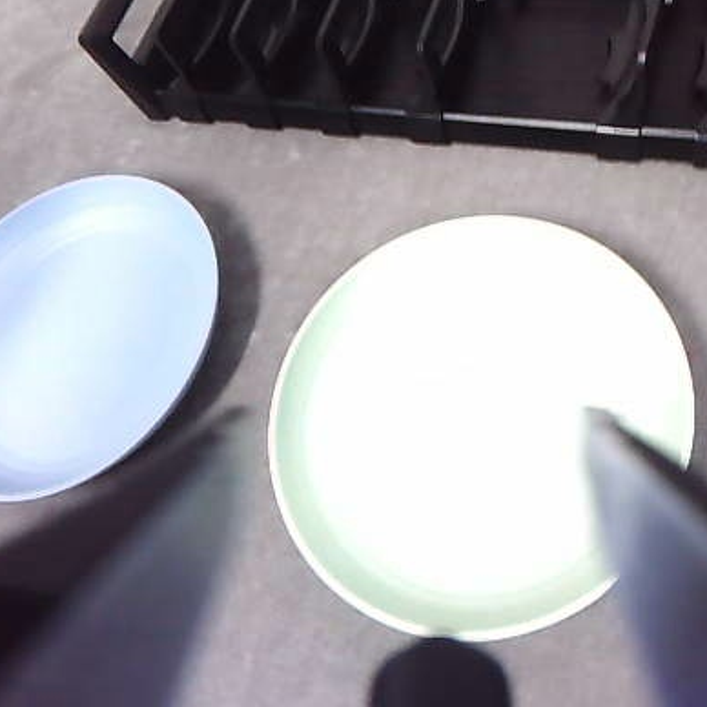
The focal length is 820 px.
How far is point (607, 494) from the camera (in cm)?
11.8
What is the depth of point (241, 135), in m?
0.532
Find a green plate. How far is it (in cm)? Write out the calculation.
Location: (483, 420)
Endpoints: (357, 610), (593, 239)
Span in pixels = sqrt((593 - 357)^2 + (610 - 239)^2) = 440 px
Real span: about 20.3 cm
Distance = focal length * real span / span in pixels = 820 * 20.3 / 440 = 37.8 cm
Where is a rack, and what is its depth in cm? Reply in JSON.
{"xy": [461, 40], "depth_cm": 49.3}
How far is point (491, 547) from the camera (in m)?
0.373
